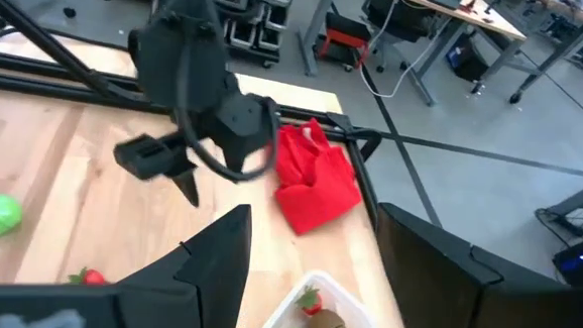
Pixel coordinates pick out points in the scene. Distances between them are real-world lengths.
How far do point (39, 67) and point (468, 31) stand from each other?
3.969 metres

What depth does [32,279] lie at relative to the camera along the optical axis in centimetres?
38.2

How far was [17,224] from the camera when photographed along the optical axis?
16.28 inches

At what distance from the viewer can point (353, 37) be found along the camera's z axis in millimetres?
2641

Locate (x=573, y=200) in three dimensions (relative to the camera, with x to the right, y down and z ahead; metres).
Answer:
(1.870, 0.241, 2.207)

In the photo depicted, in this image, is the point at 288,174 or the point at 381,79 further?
the point at 381,79

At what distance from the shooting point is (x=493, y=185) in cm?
238.3

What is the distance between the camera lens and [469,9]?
7.971ft

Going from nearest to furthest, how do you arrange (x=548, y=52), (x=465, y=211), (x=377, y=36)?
(x=465, y=211) < (x=377, y=36) < (x=548, y=52)

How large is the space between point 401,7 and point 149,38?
3.002 meters

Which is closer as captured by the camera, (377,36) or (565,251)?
(565,251)

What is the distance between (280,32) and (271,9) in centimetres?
18.1

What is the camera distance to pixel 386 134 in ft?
7.660

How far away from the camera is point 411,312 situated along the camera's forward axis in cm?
8.3

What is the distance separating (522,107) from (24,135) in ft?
14.010

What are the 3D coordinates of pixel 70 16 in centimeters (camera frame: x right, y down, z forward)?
(-137.6, -91.4, 195.7)

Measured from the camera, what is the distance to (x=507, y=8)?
10.501 feet

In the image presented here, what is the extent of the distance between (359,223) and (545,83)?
5.104m

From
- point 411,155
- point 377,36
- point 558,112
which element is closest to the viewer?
point 411,155

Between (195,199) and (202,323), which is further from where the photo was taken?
(195,199)

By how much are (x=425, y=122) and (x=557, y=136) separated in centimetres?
176.8

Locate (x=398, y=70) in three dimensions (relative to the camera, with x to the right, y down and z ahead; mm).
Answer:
(1029, -902, 3158)

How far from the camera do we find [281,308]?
443mm
